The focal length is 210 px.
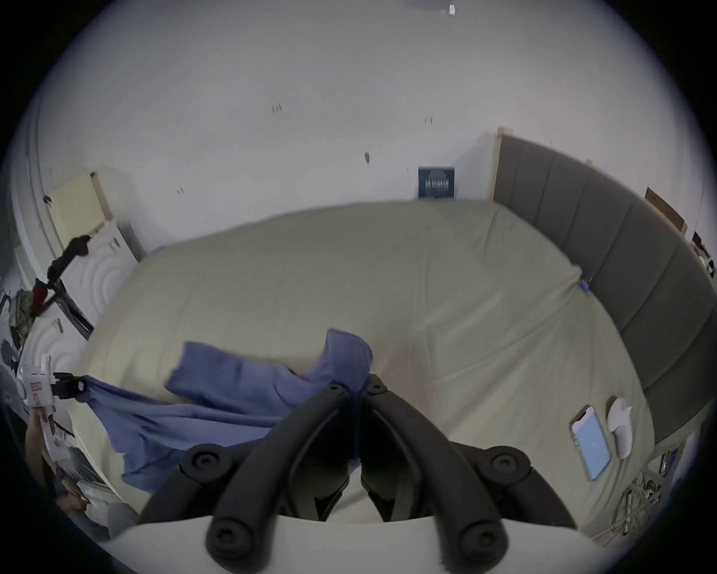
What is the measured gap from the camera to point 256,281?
0.538 meters

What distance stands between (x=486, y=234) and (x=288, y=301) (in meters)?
0.592

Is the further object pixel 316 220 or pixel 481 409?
pixel 316 220

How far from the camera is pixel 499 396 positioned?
0.259 m

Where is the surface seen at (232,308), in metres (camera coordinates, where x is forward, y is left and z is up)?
(0.470, 0.316, -0.053)

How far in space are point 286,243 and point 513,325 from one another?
0.672 meters

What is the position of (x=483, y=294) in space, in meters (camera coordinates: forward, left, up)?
(0.405, -0.269, -0.016)

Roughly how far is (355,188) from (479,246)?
1.957 ft

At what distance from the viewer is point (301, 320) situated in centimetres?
42.3

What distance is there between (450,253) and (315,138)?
70.0 cm

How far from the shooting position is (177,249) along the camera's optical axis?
2.749 feet

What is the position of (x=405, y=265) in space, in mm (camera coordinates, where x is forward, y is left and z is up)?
(508, -115, 53)

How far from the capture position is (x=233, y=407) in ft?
0.902

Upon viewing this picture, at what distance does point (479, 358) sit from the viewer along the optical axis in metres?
0.313

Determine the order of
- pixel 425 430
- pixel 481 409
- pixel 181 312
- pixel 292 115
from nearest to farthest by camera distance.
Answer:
pixel 425 430, pixel 481 409, pixel 181 312, pixel 292 115

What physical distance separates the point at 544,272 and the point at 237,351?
0.740m

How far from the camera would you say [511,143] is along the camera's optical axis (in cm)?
56.6

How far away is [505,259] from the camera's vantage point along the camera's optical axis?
46.9 centimetres

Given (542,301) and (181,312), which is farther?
(181,312)

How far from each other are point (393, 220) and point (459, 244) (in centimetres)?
24.5

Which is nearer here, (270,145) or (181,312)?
(181,312)

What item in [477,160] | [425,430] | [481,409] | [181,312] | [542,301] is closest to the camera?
[425,430]

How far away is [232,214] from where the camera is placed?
91.5cm
